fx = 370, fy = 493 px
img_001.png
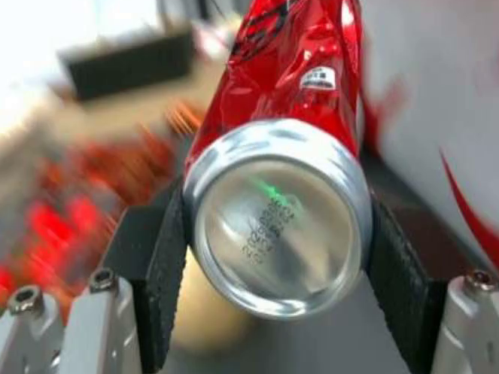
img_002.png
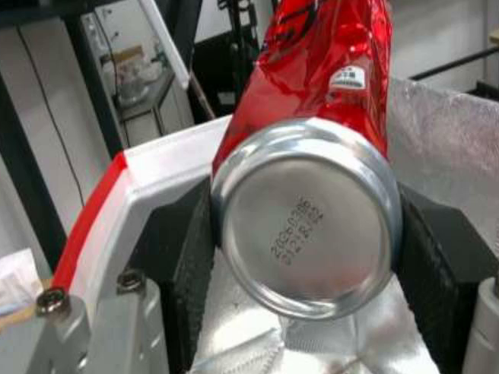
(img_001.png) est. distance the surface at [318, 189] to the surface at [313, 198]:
3 millimeters.
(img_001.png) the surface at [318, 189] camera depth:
106 millimeters.
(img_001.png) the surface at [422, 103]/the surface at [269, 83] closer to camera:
The surface at [269, 83].
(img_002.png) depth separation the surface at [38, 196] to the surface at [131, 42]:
1583 millimeters.
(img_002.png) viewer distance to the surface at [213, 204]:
123 millimeters.
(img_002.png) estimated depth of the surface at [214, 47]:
2678 millimeters.
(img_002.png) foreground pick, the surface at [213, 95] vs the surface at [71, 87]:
The surface at [71, 87].
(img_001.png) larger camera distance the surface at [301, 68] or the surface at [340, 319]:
The surface at [340, 319].
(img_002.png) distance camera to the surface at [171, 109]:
2098 millimeters.
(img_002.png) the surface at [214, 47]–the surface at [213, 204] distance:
2677 millimeters.
